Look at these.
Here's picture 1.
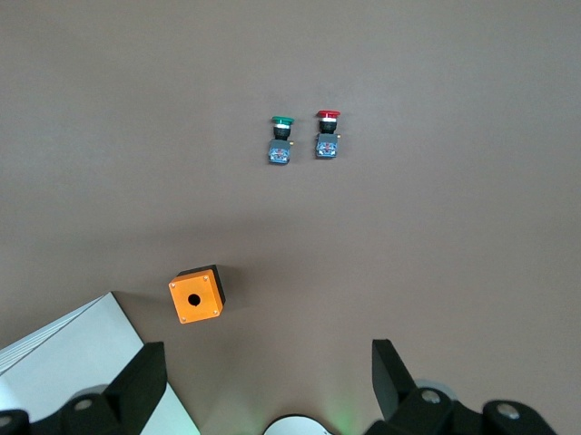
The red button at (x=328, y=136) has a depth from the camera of 59.5 centimetres.
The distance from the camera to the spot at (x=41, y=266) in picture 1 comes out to 66.5 centimetres.
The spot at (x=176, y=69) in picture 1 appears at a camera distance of 60.1 centimetres.
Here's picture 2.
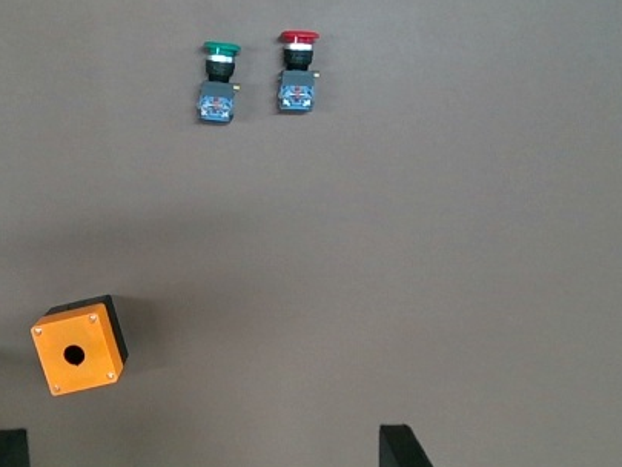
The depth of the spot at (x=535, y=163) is 66.4 centimetres.
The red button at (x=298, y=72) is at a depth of 59.1 centimetres.
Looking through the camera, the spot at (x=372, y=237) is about 66.3 centimetres away.
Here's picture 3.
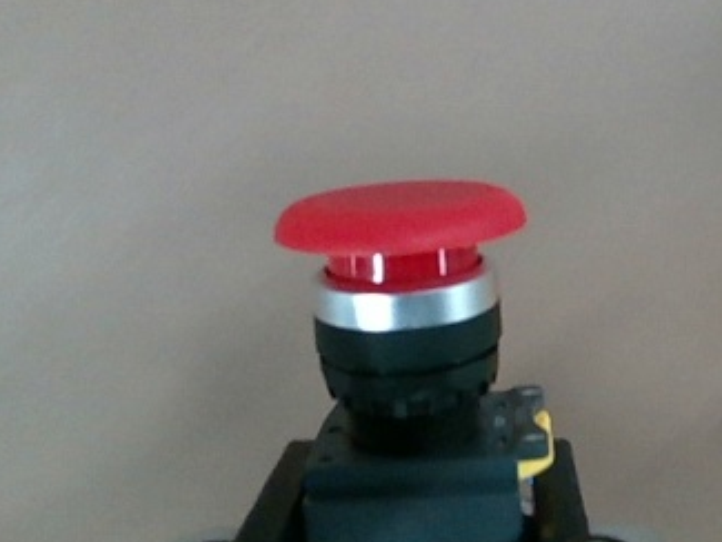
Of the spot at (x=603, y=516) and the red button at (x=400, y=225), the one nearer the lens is the red button at (x=400, y=225).
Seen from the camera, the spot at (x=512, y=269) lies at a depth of 36.0 centimetres.
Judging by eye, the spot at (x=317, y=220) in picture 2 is 65.2 centimetres from the camera.
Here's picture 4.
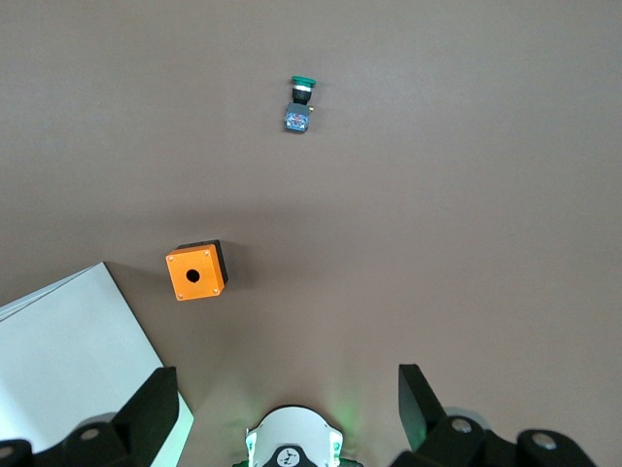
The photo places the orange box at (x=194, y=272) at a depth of 60.9 centimetres.
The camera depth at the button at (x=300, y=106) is 56.6 centimetres.
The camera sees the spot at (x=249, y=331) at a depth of 69.3 centimetres.
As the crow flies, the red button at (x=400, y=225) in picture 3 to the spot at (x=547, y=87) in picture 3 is 22.5 centimetres.
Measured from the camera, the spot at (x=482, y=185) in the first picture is 63.5 centimetres away.
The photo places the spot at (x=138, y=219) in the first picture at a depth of 65.0 centimetres.
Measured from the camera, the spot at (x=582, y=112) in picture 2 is 65.8 centimetres away.
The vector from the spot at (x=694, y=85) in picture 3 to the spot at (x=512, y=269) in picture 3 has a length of 10.7 centimetres.
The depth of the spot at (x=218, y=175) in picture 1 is 63.5 centimetres.
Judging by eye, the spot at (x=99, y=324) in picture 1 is 59.6 centimetres from the camera.
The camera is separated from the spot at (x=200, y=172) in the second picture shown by 62.8 centimetres.
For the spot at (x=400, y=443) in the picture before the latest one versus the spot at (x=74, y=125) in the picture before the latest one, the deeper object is the spot at (x=74, y=125) in the picture before the latest one.
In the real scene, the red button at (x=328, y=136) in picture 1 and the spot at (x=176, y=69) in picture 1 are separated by 28.5 centimetres, point to point.
